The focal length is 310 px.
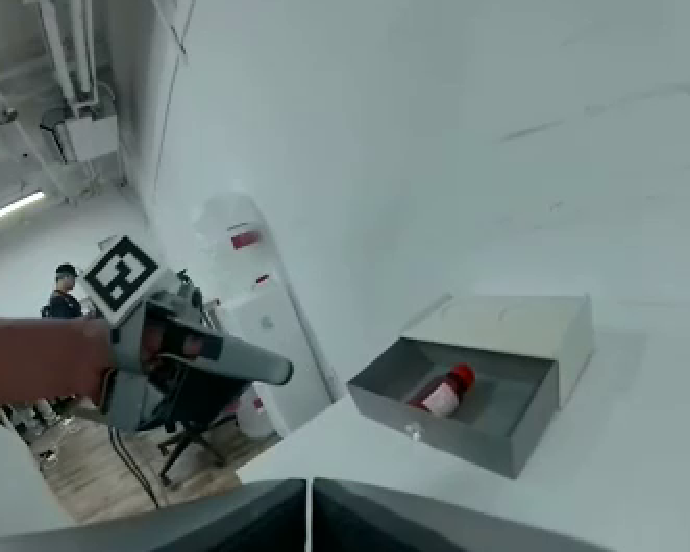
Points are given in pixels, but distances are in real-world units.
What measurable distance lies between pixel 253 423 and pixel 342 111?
4.910ft

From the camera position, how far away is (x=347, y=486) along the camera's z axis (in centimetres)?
8.8

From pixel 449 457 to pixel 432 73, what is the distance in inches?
23.56

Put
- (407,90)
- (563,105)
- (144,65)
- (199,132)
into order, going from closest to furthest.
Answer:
(563,105), (407,90), (199,132), (144,65)

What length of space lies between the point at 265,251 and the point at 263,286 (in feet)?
0.49

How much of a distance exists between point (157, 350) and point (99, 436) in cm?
300.9

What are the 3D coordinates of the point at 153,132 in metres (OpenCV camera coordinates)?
(-1.354, -1.096, 1.998)

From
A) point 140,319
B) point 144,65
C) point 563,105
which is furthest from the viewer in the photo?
point 144,65

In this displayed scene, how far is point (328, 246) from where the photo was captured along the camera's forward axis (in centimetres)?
98.6

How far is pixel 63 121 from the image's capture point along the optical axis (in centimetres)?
189.1

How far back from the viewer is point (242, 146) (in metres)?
1.14

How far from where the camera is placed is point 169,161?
1.96 meters

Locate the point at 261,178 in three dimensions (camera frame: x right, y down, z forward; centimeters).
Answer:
(-30.2, -36.9, 113.8)

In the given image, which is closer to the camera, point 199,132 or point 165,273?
point 165,273

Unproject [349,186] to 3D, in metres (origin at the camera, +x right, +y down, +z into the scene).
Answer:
(0.012, -0.231, 0.811)

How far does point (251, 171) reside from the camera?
117.4 centimetres

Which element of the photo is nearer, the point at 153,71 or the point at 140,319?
the point at 140,319

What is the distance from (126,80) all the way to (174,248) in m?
1.65

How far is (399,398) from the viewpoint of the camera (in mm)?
400

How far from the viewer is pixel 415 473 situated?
0.867 ft

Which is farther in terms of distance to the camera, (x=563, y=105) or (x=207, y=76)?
(x=207, y=76)

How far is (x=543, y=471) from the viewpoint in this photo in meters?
0.22

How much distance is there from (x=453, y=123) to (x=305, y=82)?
0.43m
